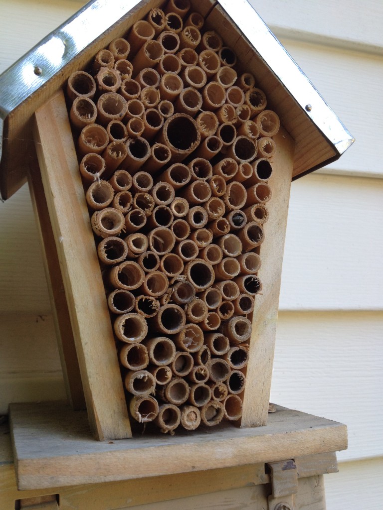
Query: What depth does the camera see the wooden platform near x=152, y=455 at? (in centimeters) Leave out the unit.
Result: 37.7
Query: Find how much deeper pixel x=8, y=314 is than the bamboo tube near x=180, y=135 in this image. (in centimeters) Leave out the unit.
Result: 9.6
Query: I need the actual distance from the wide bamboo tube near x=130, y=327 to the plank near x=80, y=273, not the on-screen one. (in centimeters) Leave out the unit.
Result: 4.2
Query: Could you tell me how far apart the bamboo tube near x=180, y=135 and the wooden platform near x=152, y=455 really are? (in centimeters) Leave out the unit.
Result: 18.9
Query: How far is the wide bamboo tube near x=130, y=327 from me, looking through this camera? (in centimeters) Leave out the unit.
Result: 41.4
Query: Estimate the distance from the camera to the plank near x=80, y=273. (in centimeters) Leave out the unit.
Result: 40.2
